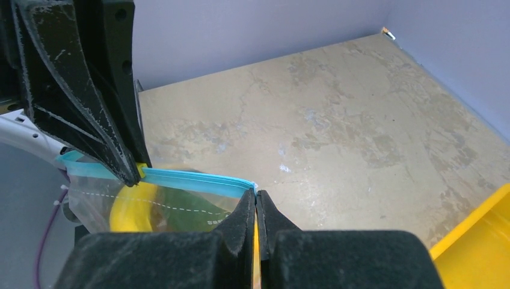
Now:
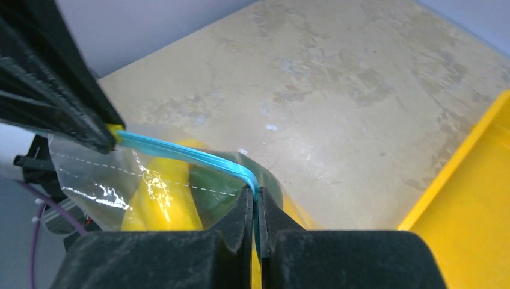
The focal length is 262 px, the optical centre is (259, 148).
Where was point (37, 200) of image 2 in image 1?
[62, 186]
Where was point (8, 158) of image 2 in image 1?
[56, 147]
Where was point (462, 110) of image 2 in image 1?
[465, 192]
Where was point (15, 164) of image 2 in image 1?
[61, 153]
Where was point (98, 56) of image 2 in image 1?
[146, 72]
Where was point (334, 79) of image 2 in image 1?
[351, 137]
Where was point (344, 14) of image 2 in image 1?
[371, 80]
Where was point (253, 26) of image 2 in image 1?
[287, 74]
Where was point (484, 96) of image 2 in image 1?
[489, 183]
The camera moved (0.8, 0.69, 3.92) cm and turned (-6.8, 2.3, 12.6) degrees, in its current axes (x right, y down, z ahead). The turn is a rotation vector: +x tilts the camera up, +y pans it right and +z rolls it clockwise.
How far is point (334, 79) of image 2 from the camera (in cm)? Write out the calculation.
Same point in image 1: (351, 137)
Lens distortion: small
With the camera's turn undone = (351, 137) rotated by (6.8, -2.3, -12.6) degrees = (333, 87)
Disparity in y = 87 − 79 = 8 px, too small to triangulate
Depth ≈ 50.7 cm
